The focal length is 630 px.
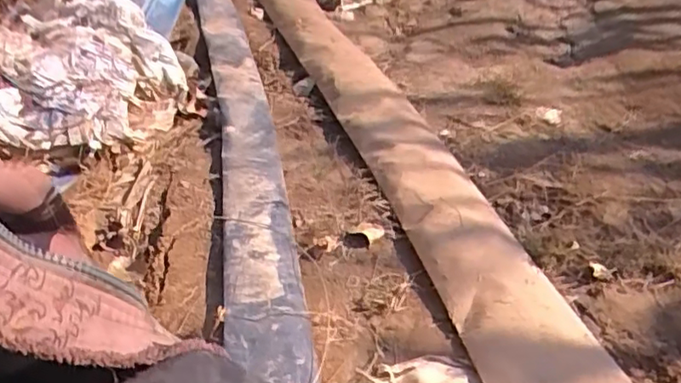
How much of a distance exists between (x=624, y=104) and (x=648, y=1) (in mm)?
683

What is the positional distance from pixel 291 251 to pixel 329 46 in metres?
0.679

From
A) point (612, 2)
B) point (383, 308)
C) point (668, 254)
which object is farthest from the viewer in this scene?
point (612, 2)

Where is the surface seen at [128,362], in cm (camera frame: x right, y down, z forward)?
(-9.0, 7.3, 25.8)

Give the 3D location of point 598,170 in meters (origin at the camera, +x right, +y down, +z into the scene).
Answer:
(0.467, -0.037, 1.202)

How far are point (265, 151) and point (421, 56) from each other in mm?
527

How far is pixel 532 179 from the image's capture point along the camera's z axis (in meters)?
1.174

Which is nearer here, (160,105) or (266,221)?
(266,221)

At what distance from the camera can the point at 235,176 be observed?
3.650ft

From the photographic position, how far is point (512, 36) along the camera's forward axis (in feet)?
5.261

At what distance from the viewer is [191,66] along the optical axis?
4.881 ft

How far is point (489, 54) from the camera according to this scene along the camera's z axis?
62.55 inches

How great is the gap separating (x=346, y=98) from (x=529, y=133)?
0.377m

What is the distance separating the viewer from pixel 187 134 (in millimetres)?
1277

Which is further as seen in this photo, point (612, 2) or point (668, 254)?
point (612, 2)

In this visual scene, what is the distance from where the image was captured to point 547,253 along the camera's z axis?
97.1 cm

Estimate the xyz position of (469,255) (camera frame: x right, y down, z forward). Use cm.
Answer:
(18.8, 9.5, 94.5)

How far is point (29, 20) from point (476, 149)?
1.034 metres

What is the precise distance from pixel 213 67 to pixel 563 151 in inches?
30.97

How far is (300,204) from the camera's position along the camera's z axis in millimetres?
1089

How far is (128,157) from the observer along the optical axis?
1.187 metres

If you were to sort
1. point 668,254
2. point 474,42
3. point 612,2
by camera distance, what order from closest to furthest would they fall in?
point 668,254, point 474,42, point 612,2
